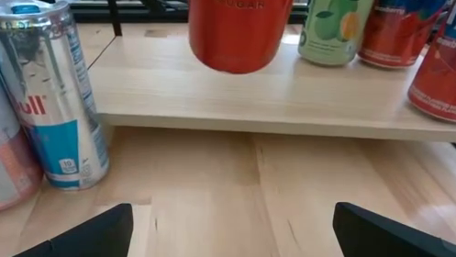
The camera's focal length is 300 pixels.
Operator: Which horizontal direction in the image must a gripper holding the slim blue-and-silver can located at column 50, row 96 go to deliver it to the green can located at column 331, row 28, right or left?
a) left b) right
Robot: b
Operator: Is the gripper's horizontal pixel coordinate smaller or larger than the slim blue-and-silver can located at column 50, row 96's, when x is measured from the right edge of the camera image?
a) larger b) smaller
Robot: b
